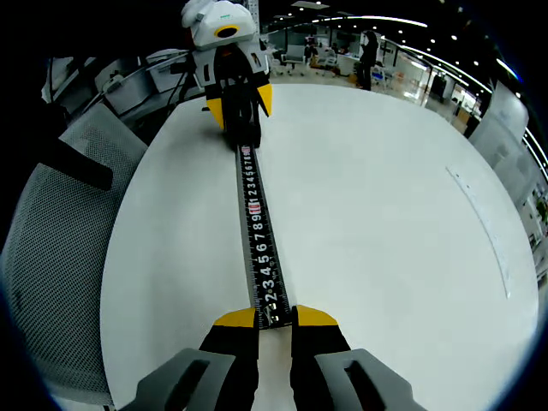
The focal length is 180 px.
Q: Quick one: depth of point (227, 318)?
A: 8.3 cm
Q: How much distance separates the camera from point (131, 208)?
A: 18.5 cm
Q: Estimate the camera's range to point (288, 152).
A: 22.7 cm
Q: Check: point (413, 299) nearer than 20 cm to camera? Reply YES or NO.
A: YES
